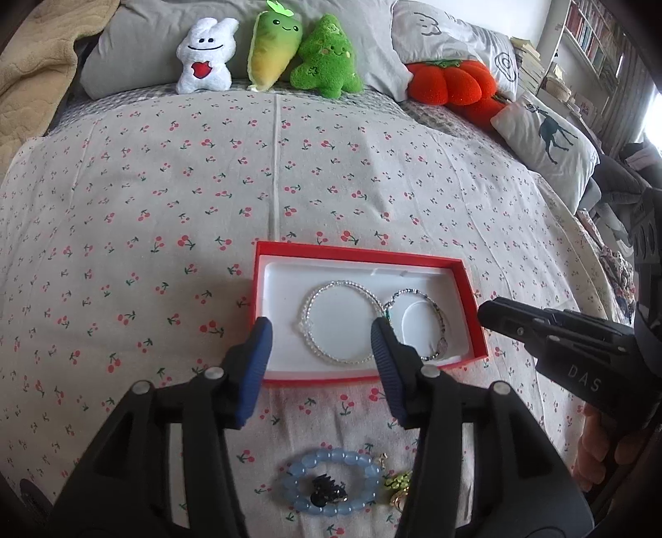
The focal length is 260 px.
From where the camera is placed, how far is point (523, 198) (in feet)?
1.30

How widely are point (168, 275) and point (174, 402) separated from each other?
15.6cm

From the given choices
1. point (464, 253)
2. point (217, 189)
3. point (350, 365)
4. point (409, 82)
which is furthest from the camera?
point (409, 82)

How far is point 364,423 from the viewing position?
0.16 metres

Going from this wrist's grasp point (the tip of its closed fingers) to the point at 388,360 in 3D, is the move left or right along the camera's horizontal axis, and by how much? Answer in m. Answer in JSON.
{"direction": "right", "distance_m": 0.026}

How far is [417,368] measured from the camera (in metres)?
0.08

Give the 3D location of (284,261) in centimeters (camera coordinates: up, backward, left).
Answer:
(0.0, -17.9, 2.5)

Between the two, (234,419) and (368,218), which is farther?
(368,218)

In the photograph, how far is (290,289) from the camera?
0.573ft

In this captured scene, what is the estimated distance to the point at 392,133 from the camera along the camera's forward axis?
355mm

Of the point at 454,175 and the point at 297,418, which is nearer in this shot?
the point at 297,418

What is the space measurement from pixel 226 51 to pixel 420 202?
1.511ft

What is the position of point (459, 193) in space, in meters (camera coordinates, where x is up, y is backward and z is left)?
(0.109, -0.359, -0.226)

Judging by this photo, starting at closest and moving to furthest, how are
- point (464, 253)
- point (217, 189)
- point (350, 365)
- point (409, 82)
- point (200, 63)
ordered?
point (350, 365) → point (217, 189) → point (464, 253) → point (200, 63) → point (409, 82)

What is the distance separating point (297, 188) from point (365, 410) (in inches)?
9.26

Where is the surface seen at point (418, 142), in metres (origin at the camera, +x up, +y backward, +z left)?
(0.197, -0.368, -0.164)

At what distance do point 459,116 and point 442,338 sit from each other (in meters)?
0.79

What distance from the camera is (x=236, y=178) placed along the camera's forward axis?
271 millimetres

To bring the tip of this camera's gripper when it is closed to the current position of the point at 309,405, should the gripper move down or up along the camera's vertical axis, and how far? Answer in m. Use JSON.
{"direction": "down", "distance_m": 0.071}

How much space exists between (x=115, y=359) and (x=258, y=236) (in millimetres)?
170

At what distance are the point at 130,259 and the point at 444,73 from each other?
85.4cm

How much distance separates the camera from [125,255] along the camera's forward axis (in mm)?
188

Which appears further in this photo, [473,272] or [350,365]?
[473,272]

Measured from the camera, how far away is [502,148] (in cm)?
57.5

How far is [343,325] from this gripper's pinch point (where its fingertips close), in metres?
0.05

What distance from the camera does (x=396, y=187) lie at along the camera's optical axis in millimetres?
314

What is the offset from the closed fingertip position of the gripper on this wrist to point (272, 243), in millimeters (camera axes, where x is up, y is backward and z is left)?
(47, -39, 32)
